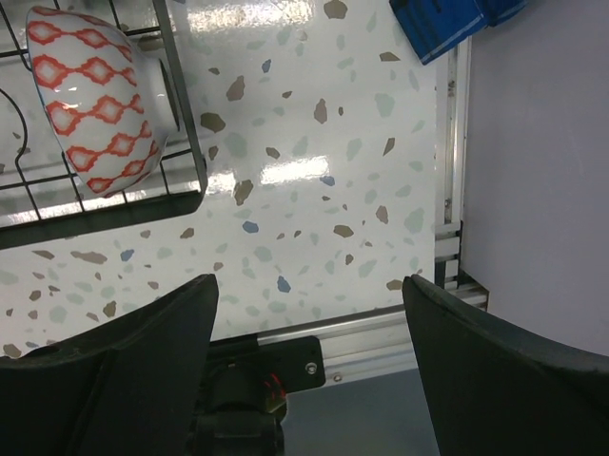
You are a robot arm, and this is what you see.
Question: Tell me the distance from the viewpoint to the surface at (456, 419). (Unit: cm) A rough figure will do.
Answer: approximately 9 cm

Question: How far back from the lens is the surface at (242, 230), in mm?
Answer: approximately 363 mm

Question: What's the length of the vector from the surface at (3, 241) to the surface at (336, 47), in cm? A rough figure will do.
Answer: approximately 30 cm

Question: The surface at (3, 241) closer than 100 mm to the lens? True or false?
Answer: false

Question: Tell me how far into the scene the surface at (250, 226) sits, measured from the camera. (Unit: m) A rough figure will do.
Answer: approximately 0.36 m

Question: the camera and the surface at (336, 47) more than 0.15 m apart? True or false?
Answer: true

